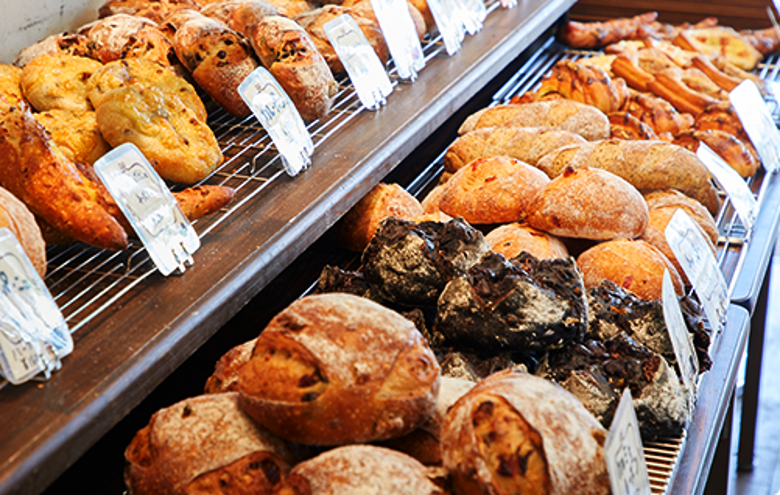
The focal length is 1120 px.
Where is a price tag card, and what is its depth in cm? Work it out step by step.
Location: (148, 207)
Endpoints: (112, 150), (189, 265)
Apparent size = √((189 − 112)² + (265 − 150)²) = 138 px
True size ≈ 9.3 cm
Distance from the camera = focal length × true size ÷ apparent size = 1120 × 9.3 ÷ 138 = 75.5 cm
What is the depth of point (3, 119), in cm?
76.8
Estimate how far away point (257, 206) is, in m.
0.861
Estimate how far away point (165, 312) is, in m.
0.732
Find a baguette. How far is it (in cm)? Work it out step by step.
Location: (640, 167)
Endpoints: (542, 157), (709, 179)
Apparent size = √((709 − 542)² + (179 − 157)²) = 168 px
True size ≈ 16.1 cm
Distance from the camera = focal length × true size ÷ apparent size = 1120 × 16.1 ÷ 168 = 107.3 cm
